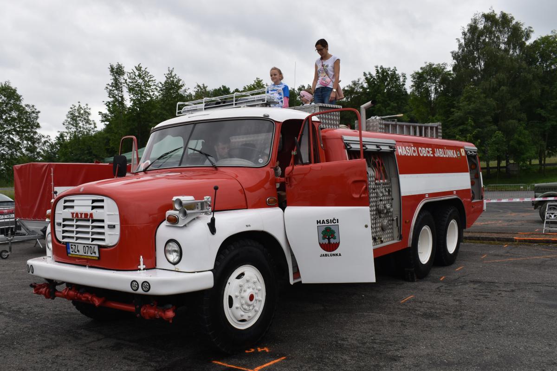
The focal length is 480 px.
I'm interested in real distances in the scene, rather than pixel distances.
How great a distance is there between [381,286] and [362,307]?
1.28m

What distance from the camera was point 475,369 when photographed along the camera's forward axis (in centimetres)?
420

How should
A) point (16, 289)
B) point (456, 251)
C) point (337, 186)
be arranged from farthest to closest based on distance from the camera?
point (456, 251)
point (16, 289)
point (337, 186)

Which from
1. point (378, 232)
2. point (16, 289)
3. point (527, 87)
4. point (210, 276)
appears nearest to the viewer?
point (210, 276)

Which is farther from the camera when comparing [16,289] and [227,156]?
[16,289]

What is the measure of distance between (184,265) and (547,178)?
163 feet

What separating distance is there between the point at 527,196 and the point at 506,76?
2469 centimetres

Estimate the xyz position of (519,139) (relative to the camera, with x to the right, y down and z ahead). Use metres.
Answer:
(22.64, -4.30, 44.88)

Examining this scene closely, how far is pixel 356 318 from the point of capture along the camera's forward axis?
585 cm

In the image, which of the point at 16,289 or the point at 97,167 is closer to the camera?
the point at 16,289

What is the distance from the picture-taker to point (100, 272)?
4.28 meters

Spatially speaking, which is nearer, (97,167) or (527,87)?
(97,167)

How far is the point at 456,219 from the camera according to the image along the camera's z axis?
9336 millimetres

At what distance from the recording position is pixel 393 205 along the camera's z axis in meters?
7.14

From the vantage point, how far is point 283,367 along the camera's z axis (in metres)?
4.29

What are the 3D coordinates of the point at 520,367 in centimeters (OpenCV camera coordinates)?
(214, 161, 421)

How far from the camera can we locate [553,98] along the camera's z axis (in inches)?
1991

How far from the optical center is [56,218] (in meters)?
4.93

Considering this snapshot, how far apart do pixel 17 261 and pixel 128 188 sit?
8.32 metres

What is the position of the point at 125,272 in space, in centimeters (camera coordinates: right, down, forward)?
(-136, 78, 423)

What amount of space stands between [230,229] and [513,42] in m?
53.5

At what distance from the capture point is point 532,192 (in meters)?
28.5

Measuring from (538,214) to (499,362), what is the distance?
1634 centimetres
